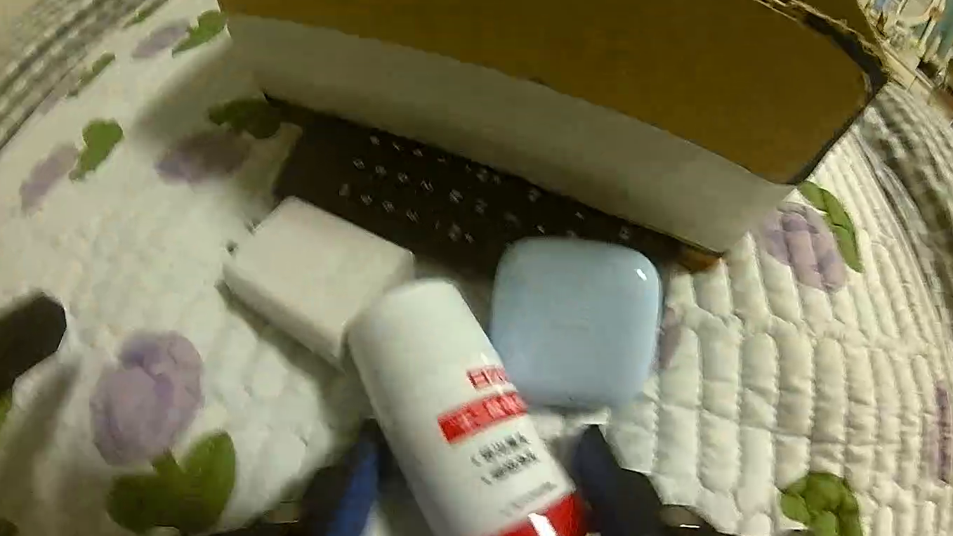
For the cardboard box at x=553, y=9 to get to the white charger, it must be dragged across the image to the left.
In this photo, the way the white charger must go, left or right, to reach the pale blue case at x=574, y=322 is right.
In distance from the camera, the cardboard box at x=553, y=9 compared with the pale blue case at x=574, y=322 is closer.
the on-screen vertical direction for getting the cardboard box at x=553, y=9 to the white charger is down
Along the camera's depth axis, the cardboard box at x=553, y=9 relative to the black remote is closer.
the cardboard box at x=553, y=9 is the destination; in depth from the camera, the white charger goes closer
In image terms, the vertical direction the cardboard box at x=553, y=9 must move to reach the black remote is down.
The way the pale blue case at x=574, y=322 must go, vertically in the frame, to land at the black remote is up.
